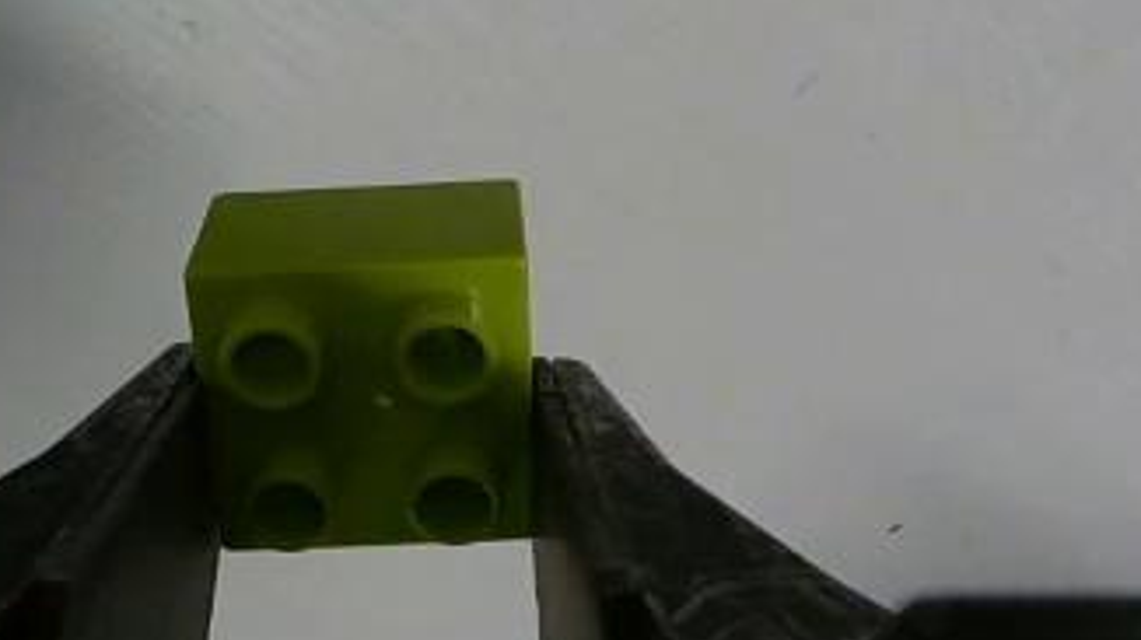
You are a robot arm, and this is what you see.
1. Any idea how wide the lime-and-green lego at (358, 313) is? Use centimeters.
roughly 3.1 centimeters
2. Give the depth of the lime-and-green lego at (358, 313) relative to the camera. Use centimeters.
roughly 12.5 centimeters
